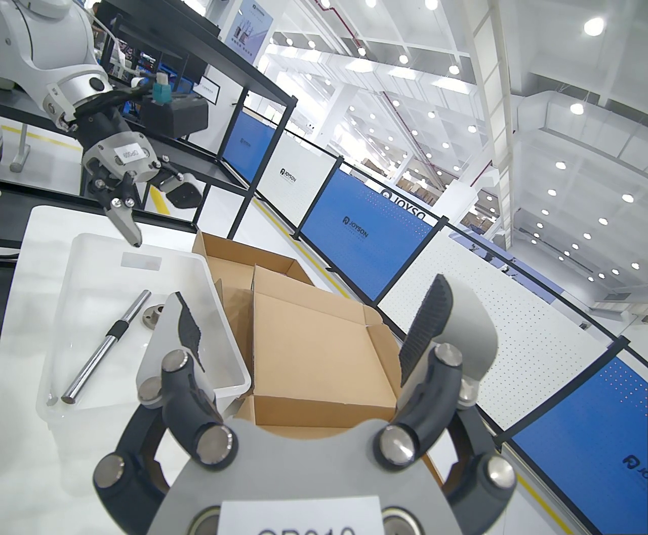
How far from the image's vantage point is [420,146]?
5709 millimetres

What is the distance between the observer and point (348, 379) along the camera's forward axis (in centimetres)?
41.1

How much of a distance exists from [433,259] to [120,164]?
2.272 meters

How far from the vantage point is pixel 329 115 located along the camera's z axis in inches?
221.14

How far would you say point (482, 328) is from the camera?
77 mm

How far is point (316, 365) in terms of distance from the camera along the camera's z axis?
1.303ft

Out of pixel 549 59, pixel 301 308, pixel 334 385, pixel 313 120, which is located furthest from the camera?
pixel 313 120

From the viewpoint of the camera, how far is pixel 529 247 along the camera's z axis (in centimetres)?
553.8

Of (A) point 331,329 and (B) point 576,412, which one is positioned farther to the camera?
(B) point 576,412

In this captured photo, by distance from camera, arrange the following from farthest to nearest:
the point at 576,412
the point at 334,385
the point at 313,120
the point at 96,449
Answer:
the point at 313,120 > the point at 576,412 > the point at 334,385 > the point at 96,449

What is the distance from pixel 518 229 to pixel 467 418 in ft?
24.832

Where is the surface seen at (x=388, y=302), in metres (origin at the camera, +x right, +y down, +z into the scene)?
(0.707, 0.382, 2.390)

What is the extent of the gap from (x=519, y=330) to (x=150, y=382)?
218.0 cm

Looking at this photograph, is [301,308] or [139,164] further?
[301,308]

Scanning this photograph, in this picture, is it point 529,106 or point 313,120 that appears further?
point 313,120

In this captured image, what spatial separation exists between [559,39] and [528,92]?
45.12 inches

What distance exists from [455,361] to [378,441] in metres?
0.034

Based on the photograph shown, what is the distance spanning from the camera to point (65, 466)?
0.687ft

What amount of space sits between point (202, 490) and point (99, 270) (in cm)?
48.9

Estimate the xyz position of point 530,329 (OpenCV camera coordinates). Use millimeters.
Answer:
(1467, 439, 1587)

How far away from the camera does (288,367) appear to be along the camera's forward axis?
0.368 metres

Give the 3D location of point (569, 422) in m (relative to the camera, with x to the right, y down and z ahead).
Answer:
(1.566, 0.964, 1.354)

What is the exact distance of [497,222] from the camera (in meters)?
5.336
